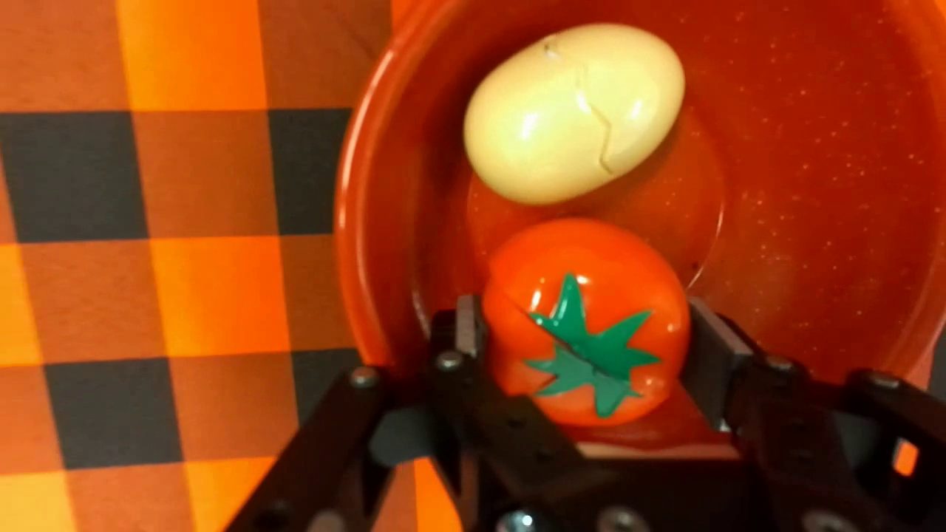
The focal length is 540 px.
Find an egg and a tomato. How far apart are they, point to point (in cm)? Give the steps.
Egg: pixel (573, 114), depth ~ 14.0 cm
Tomato: pixel (591, 258), depth ~ 14.3 cm
Difference in the image plane ~ 3.8 cm
Depth difference = 14.3 - 14.0 = 0.3 cm
Straight-line distance = sqrt(difference in the image plane**2 + depth difference**2) = sqrt(3.8**2 + 0.3**2) = 3.8 cm
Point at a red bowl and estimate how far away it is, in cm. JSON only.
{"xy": [821, 184], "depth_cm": 16.1}
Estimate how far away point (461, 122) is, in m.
0.17
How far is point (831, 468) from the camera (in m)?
0.09
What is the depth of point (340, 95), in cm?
18.2
